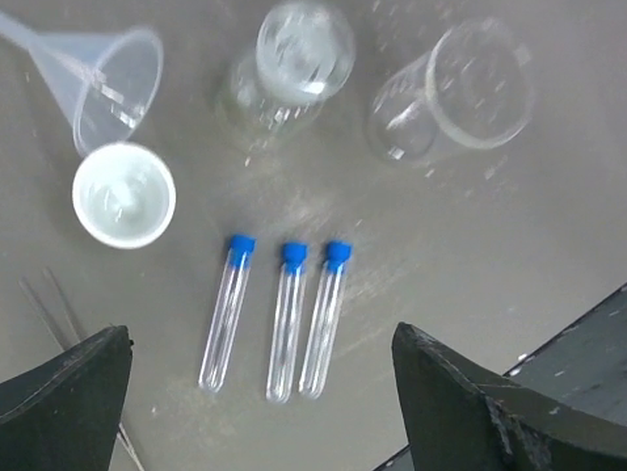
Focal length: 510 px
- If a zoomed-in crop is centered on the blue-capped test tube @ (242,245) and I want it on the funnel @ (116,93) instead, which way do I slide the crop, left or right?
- Left.
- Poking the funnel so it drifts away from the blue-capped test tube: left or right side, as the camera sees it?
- Right.
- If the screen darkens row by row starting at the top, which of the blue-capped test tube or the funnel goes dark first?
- The funnel.
